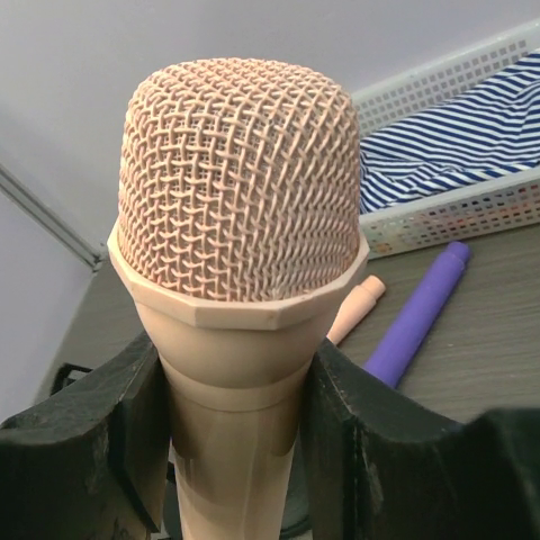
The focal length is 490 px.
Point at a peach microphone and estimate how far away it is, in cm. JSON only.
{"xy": [236, 244], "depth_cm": 8.0}
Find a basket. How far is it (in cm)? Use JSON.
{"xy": [538, 196], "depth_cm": 46.4}
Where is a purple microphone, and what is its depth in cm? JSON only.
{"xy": [389, 360], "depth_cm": 46.9}
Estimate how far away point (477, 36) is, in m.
0.598
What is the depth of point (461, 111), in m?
0.590
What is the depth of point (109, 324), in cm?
85.3
